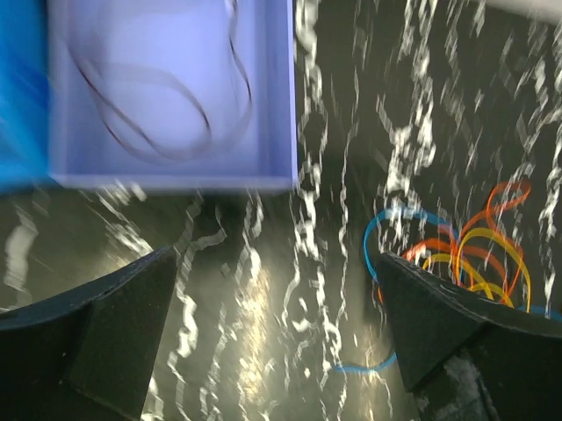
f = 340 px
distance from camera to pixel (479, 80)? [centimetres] It's about 40.3 centimetres away.
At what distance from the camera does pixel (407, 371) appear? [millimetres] I'd estimate 101 millimetres.
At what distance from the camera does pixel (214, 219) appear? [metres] Looks like 0.320 metres.
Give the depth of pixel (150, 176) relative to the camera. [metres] Roughly 0.304 metres.
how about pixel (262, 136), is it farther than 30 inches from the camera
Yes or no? no
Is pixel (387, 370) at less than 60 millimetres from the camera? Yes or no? no
